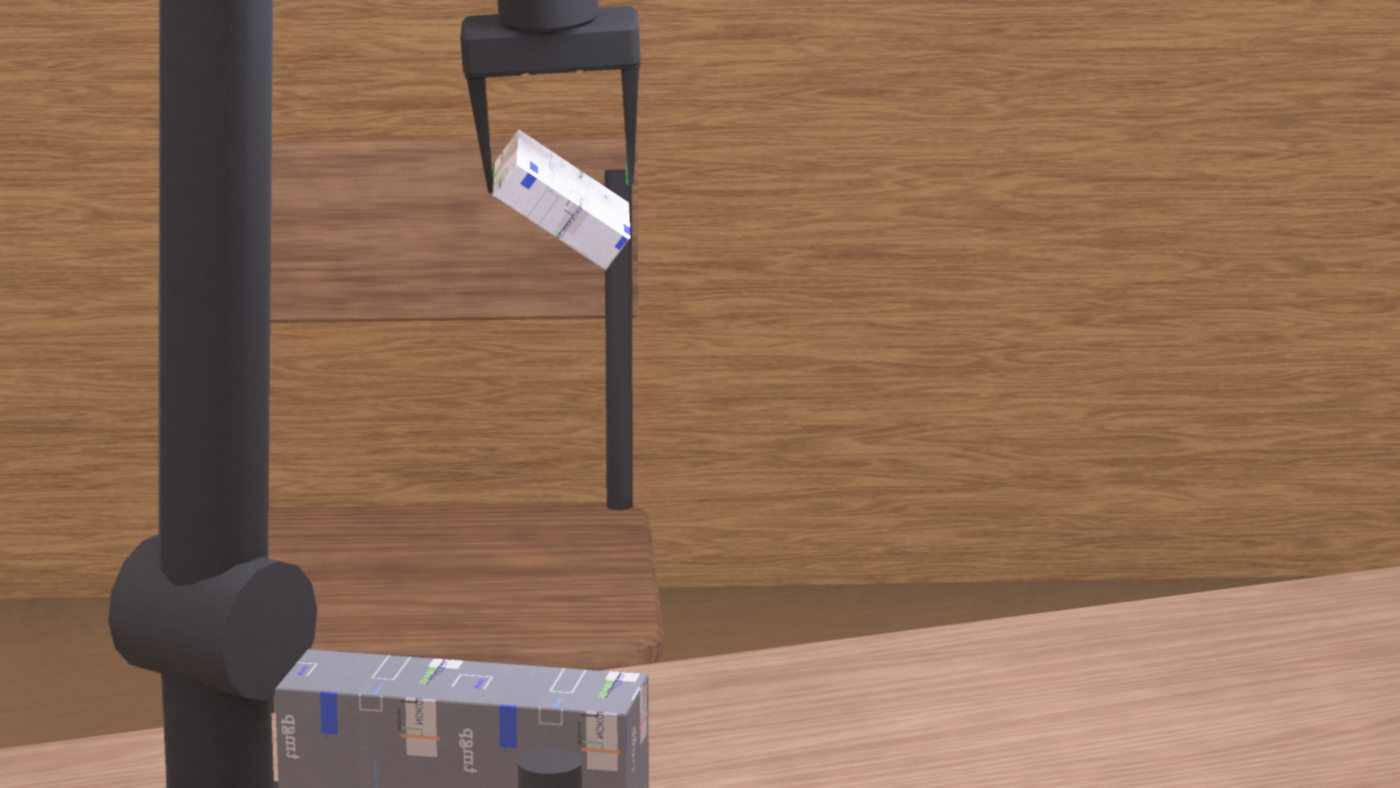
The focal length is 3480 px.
If I drew a straight line from the box seen at (561, 200) to the spot at pixel (533, 501), how long would it be in metres? A rough figure will do.
=> 2.5 m
Estimate the real-world distance between the spot at pixel (180, 711) and the spot at pixel (249, 53). Measure in metres. A rough figure will do.
=> 0.4 m
Camera distance of the box seen at (561, 200) in metres? A rough figure will do.
=> 2.2 m
Is distance camera to the spot at pixel (533, 501) smaller than 7 m? Reply YES or NO.
=> YES
Given the spot at pixel (249, 53) and the spot at pixel (129, 236), return the one closer to the camera.
=> The spot at pixel (249, 53)
i need the depth for the spot at pixel (225, 708)
Measure in metres. A rough figure will do.
=> 2.0 m
depth from camera for the spot at pixel (593, 764)
Measure in metres. A rough figure will do.
=> 1.8 m
